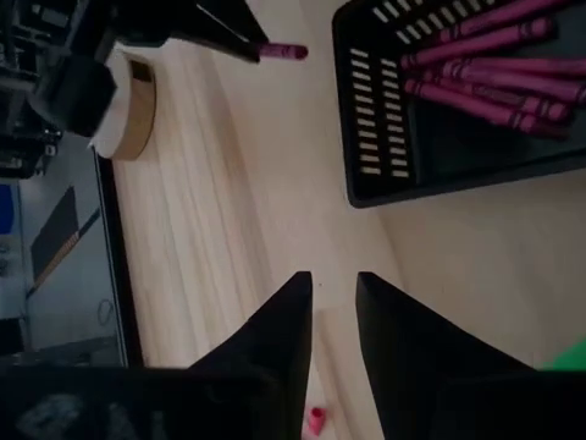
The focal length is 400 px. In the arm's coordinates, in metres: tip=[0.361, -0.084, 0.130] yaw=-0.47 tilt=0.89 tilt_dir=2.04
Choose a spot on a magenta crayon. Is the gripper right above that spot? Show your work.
Magenta crayon: at (538, 29)
Where the gripper would land: (506, 282)
Gap right in the image ≈ 0.029 m
Gap up in the image ≈ 0.122 m
Image right, in the arm's axes = (cos(yaw), sin(yaw)) = (cos(-0.47), sin(-0.47)) = (0.892, -0.453)
Image up, in the arm's axes = (-sin(yaw), cos(yaw)) = (0.453, 0.892)
Move = gap right × image right + gap up × image up = 0.029 × (0.892, -0.453) + 0.122 × (0.453, 0.892) = (0.081, 0.096) m
Goal = tip + move = (0.361, -0.084) + (0.081, 0.096) = (0.442, 0.012) m
Length of the move = √(0.081² + 0.096²) = 0.126 m
Lined up (within 0.02 m)? 0.126 ≥ 0.02, so no
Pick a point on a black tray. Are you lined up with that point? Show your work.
Black tray: at (436, 152)
Where the gripper would land: (506, 282)
Gap right in the image ≈ -0.030 m
Gap up in the image ≈ 0.075 m
Image right, in the arm's axes = (cos(yaw), sin(yaw)) = (cos(-0.47), sin(-0.47)) = (0.892, -0.453)
Image up, in the arm's axes = (-sin(yaw), cos(yaw)) = (0.453, 0.892)
Move = gap right × image right + gap up × image up = -0.030 × (0.892, -0.453) + 0.075 × (0.453, 0.892) = (0.007, 0.080) m
Goal = tip + move = (0.361, -0.084) + (0.007, 0.080) = (0.368, -0.004) m
Length of the move = √(0.007² + 0.080²) = 0.080 m
Lined up (within 0.02 m)? 0.080 ≥ 0.02, so no
